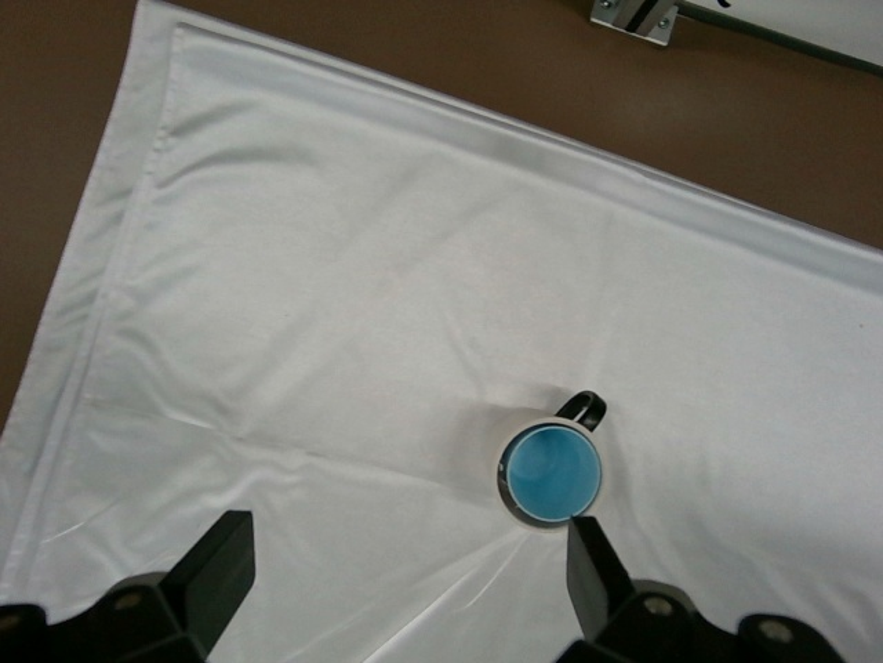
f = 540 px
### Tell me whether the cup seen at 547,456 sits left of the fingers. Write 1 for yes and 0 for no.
0

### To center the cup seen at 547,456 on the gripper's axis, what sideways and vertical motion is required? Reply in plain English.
Aligning the claw with the cup seen at 547,456 in the tool frame takes 9.4 cm to the right and 6.2 cm down.

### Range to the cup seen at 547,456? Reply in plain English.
Depth: 44.6 cm.

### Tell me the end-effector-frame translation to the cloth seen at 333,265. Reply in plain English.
9.5 cm to the left, 9.9 cm up and 34.5 cm forward to reach the cloth seen at 333,265.

